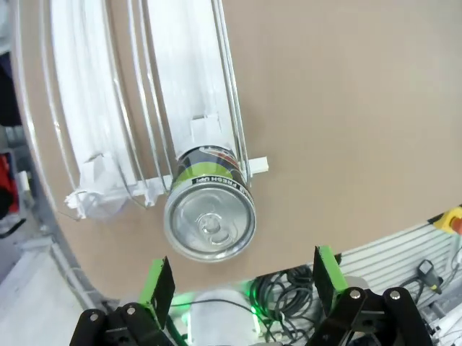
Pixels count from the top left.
How broad is the can? about 5.0 centimetres
